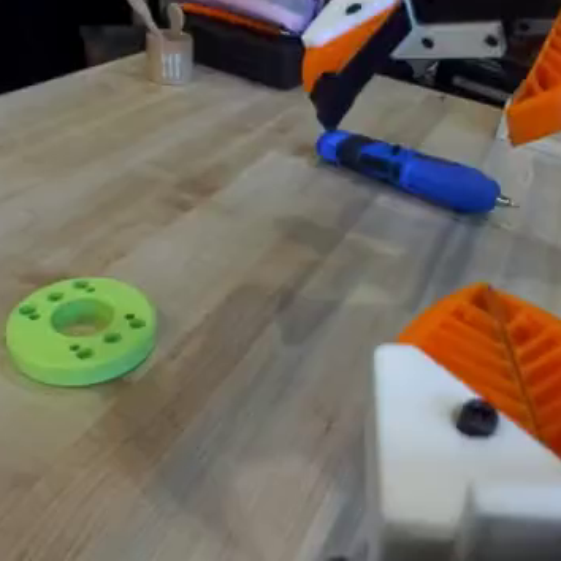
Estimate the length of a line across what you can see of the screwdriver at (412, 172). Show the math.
Actual span ≈ 4.2 cm
Edges: (406, 192), (419, 153)
Apparent span = √((419 − 406)² + (192 − 153)²) = 41 px
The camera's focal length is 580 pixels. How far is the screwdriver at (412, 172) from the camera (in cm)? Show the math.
Distance from the camera = focal length × actual span / apparent span = 580 × 4.2 / 41 = 59.4 cm
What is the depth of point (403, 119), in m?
0.807
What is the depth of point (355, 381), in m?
0.391
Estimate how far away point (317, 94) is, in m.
0.290
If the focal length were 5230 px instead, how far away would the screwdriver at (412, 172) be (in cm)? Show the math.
Distance from the camera = focal length × actual span / apparent span = 5230 × 4.2 / 41 = 535.8 cm
